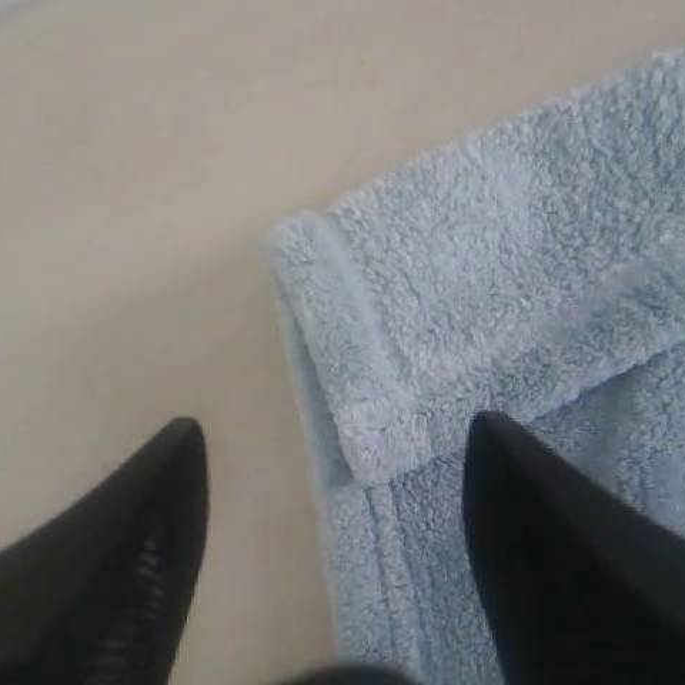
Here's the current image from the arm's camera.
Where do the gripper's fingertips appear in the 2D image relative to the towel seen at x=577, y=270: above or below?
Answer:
In the 2D image, the gripper's fingertips are below the towel seen at x=577, y=270.
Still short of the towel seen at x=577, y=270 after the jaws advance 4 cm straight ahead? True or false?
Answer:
True
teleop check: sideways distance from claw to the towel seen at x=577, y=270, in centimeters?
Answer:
Estimate: 6.3 cm to the right.
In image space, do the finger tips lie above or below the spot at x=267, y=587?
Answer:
The finger tips appear above the spot at x=267, y=587 in the shot.
